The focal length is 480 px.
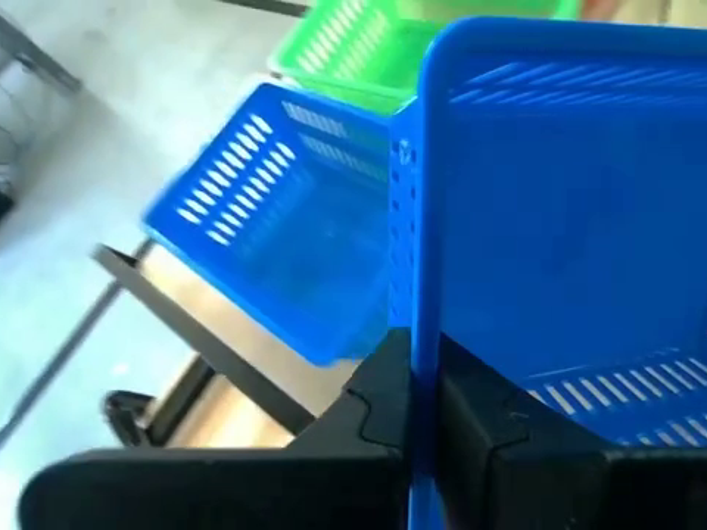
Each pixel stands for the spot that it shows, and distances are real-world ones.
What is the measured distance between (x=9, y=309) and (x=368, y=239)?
2.273 m

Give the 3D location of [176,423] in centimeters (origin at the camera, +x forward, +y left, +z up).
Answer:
(44.0, 16.1, -14.4)

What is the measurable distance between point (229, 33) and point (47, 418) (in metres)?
1.829

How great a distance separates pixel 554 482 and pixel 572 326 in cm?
14.4

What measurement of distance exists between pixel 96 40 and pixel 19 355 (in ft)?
6.188

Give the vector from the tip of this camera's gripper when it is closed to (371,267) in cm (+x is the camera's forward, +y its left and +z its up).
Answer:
(14.6, 0.6, 1.9)

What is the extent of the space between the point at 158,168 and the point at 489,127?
2.140 meters

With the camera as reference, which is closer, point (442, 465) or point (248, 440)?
point (442, 465)

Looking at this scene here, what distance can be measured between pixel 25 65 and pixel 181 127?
1.217 meters

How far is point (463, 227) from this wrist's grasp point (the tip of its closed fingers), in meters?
0.059

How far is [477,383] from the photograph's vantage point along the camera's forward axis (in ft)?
0.249

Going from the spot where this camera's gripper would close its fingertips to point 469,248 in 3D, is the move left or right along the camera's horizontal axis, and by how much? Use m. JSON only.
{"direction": "right", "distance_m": 0.022}

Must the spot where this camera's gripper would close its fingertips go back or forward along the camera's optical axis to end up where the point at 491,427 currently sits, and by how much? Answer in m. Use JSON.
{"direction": "back", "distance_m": 0.047}

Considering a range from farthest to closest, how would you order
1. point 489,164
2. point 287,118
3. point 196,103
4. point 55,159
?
point 55,159, point 196,103, point 287,118, point 489,164

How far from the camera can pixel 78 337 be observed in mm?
1797

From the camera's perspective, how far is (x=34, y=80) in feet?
8.881

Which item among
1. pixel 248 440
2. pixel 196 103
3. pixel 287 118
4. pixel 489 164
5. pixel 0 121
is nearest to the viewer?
pixel 489 164

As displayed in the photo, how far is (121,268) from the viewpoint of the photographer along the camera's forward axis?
0.305 metres

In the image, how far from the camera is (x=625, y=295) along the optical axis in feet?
0.570

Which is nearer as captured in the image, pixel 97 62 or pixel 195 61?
pixel 195 61

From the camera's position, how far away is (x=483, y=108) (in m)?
0.143

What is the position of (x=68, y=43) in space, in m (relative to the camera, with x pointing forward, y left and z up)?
(2.915, 1.690, 1.318)

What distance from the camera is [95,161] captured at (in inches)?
89.30

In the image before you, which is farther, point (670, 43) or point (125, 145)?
point (125, 145)

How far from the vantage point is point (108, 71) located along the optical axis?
2591 millimetres

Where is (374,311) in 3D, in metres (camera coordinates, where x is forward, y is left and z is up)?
(0.193, -0.009, -0.019)

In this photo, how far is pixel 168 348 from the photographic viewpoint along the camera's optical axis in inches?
63.49
